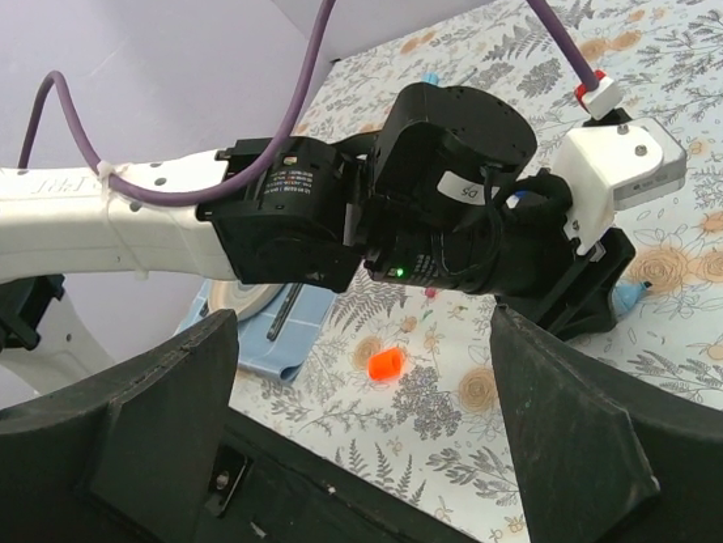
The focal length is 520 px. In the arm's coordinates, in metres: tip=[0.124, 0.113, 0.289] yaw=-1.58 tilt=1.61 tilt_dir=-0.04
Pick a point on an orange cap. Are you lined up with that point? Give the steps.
Orange cap: at (385, 367)
Spot straight below the gripper: (657, 533)
Offset right in the picture ≈ -0.194 m
Offset up in the picture ≈ 0.180 m
Picture right, in the arm's axes = (cos(yaw), sin(yaw)) = (cos(-1.58), sin(-1.58)) = (-0.009, -1.000)
Picture up, in the arm's axes = (-sin(yaw), cos(yaw)) = (1.000, -0.009)
Move = offset right * picture right + offset up * picture up = -0.194 * (-0.009, -1.000) + 0.180 * (1.000, -0.009) = (0.182, 0.192) m
New position = tip + move = (0.124, 0.113) + (0.182, 0.192) = (0.306, 0.305) m
Distance to move = sqrt(0.182^2 + 0.192^2) = 0.265 m
Lined up (within 0.02 m)? 0.265 >= 0.02, so no
